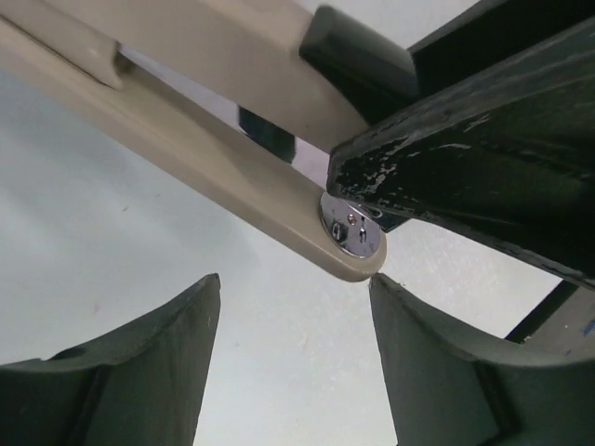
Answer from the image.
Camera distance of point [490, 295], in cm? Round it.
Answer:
31 centimetres
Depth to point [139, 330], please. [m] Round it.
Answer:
0.09 metres
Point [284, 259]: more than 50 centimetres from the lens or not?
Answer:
No
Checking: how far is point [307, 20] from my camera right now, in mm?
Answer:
79 millimetres
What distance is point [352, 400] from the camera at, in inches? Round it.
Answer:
11 inches
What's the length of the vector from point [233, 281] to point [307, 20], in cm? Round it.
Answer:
15 centimetres
